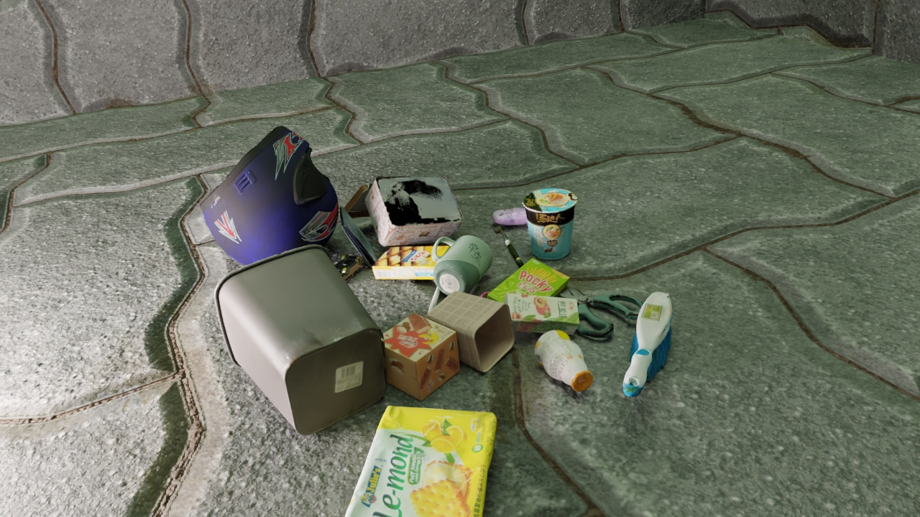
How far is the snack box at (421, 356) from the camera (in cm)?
102.9
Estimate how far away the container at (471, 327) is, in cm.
106.9
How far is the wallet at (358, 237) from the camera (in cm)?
137.1
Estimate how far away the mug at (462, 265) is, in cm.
125.1
